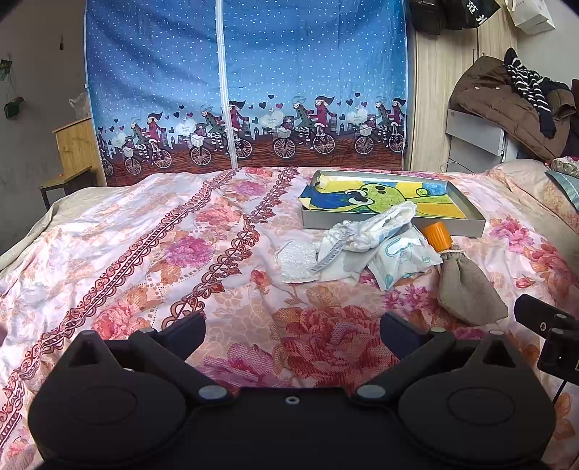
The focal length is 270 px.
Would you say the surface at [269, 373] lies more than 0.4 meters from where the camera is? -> no
